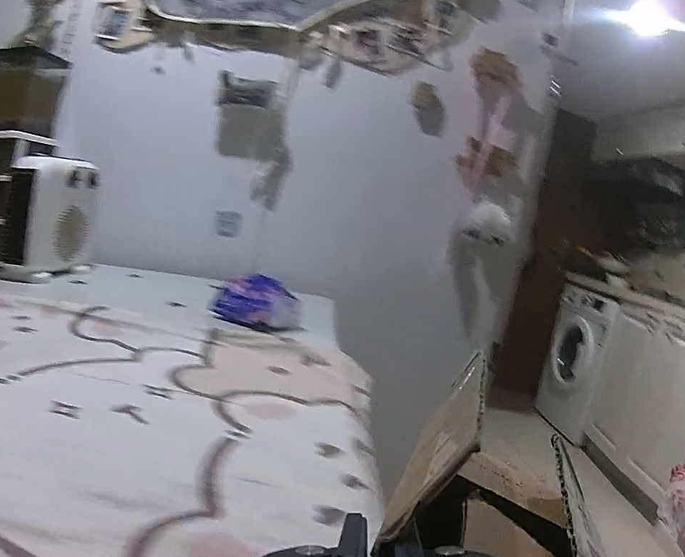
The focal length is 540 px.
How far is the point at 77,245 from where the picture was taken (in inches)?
39.88

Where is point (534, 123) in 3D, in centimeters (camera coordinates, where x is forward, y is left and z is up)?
(120.2, -44.4, 39.0)

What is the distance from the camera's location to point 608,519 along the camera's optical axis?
1.857 m

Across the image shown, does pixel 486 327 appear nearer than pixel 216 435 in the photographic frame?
No

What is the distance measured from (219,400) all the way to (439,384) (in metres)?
0.875

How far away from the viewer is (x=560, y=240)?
3330 millimetres

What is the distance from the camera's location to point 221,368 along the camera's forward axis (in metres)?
0.579

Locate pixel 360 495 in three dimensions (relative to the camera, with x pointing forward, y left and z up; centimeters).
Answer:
(35.2, -1.1, -15.0)

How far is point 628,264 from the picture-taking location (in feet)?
10.377

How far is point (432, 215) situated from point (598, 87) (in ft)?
6.952

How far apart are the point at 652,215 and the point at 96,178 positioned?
3.169 metres

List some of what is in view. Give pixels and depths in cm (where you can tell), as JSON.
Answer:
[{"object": "bed", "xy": [59, 417], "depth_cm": 38.9}, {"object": "washing machine", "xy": [577, 360], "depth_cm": 280.1}, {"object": "decorated wall", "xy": [368, 165], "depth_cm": 121.2}, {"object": "purple crumpled wrapper", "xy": [257, 302], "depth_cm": 80.6}, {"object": "open cardboard box", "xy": [444, 446]}, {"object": "white heater", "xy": [55, 219], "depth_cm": 92.4}]

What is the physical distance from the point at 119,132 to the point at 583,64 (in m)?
2.284

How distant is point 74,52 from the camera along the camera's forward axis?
1157 millimetres

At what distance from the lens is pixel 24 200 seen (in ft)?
2.805

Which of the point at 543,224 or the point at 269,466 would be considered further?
the point at 543,224

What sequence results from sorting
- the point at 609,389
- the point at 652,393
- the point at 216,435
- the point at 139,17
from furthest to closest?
the point at 609,389, the point at 652,393, the point at 139,17, the point at 216,435

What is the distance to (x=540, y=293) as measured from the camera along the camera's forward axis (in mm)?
3361
